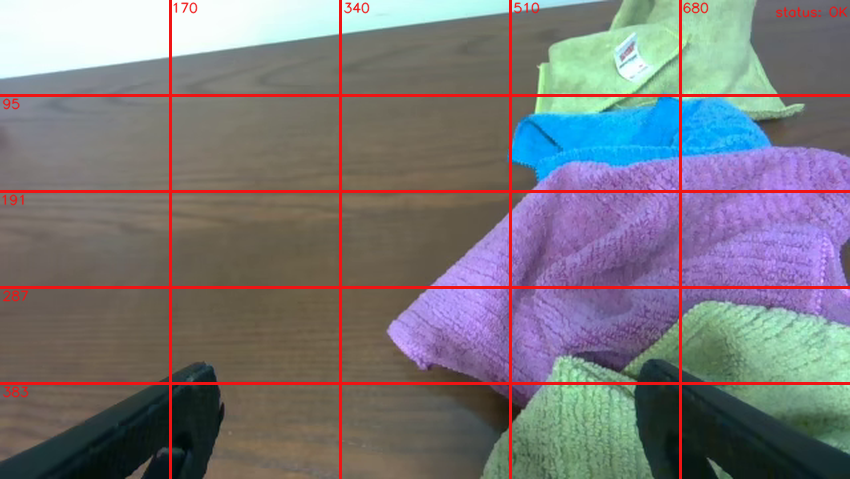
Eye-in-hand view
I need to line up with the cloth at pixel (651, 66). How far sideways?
18.0 cm right
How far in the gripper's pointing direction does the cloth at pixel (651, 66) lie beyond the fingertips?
Approx. 29.3 cm
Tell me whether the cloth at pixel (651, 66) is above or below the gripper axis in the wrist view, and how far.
5.3 cm up
